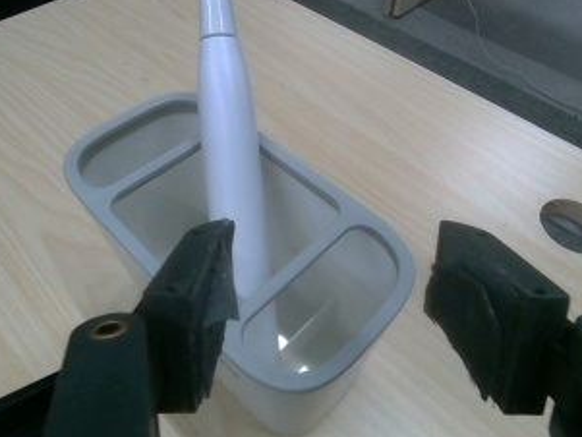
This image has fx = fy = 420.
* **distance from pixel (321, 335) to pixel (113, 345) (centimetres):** 16.6
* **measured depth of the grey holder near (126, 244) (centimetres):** 15.5
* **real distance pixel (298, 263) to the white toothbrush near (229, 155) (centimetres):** 5.4
